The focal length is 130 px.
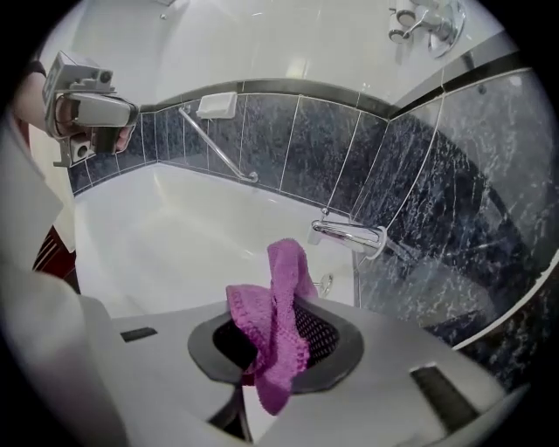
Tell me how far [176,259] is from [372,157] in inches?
39.80

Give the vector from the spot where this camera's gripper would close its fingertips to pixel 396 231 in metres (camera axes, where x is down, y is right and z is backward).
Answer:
(-0.042, 0.216, -0.084)

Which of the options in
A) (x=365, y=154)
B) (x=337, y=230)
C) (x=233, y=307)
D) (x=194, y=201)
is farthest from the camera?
(x=194, y=201)

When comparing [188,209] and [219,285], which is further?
[188,209]

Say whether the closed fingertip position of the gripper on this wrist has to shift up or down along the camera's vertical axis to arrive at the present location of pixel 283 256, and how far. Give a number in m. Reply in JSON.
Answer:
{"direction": "up", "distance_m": 0.029}

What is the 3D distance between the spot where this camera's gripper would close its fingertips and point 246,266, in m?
0.587

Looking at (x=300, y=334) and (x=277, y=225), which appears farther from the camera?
(x=277, y=225)

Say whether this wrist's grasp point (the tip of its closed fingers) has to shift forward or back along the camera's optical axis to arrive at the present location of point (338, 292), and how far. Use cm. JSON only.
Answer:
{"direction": "forward", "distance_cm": 17.5}

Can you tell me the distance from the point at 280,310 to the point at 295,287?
0.021m

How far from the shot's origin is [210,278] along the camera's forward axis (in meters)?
0.565

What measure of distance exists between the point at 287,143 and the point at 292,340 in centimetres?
58.4

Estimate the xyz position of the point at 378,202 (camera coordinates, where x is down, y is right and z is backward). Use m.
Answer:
(-0.063, 0.261, -0.299)

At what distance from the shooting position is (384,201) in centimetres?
26.8

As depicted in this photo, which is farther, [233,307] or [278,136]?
[278,136]

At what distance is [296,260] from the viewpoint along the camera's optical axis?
0.343 feet

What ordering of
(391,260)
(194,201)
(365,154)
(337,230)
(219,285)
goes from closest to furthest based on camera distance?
(391,260)
(337,230)
(365,154)
(219,285)
(194,201)

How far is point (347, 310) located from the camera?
0.227 ft

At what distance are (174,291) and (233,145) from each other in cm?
74.2

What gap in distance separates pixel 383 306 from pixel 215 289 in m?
0.613

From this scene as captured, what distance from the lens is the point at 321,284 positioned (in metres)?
0.370

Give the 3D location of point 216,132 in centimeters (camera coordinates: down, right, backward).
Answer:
(-47.9, -32.4, -55.5)

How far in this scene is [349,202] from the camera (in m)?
0.518

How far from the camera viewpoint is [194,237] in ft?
2.352

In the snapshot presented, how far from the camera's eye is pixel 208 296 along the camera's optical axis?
1.650ft

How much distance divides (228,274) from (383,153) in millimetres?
802

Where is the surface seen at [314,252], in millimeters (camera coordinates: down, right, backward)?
(116, 151, -552)

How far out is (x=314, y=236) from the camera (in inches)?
11.49
